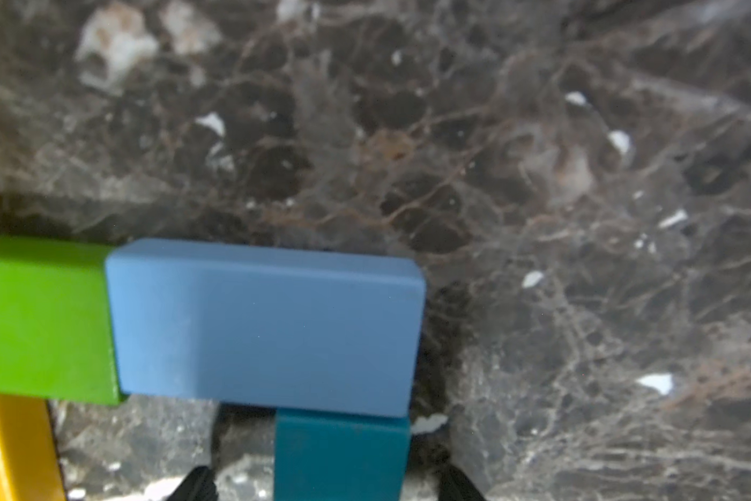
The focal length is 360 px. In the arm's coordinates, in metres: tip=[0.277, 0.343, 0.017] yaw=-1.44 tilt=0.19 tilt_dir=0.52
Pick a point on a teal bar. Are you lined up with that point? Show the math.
Teal bar: pixel (337, 500)
Where the gripper would land: (325, 476)
Error right in the image ≈ 0.004 m
Error up in the image ≈ 0.005 m, after correcting for the viewing angle (in raw pixels, the point is below the landing spot)
Image right, in the arm's axes = (cos(yaw), sin(yaw)) = (cos(-1.44), sin(-1.44)) = (0.130, -0.991)
Image up, in the arm's axes = (-sin(yaw), cos(yaw)) = (0.991, 0.130)
Move = error right · image right + error up · image up = 0.004 · (0.130, -0.991) + 0.005 · (0.991, 0.130) = (0.005, -0.003) m
Goal = tip + move = (0.277, 0.343) + (0.005, -0.003) = (0.282, 0.340) m
Distance to move = √(0.005² + (-0.003)²) = 0.006 m
Lined up (within 0.02 m)? 0.006 < 0.02, so yes
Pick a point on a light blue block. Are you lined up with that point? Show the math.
Light blue block: pixel (264, 325)
Where the gripper would land: (325, 476)
Error right in the image ≈ -0.012 m
Error up in the image ≈ 0.046 m
Image right, in the arm's axes = (cos(yaw), sin(yaw)) = (cos(-1.44), sin(-1.44)) = (0.130, -0.991)
Image up, in the arm's axes = (-sin(yaw), cos(yaw)) = (0.991, 0.130)
Move = error right · image right + error up · image up = -0.012 · (0.130, -0.991) + 0.046 · (0.991, 0.130) = (0.044, 0.018) m
Goal = tip + move = (0.277, 0.343) + (0.044, 0.018) = (0.321, 0.361) m
Distance to move = √(0.044² + 0.018²) = 0.048 m
Lined up (within 0.02 m)? 0.048 ≥ 0.02, so no
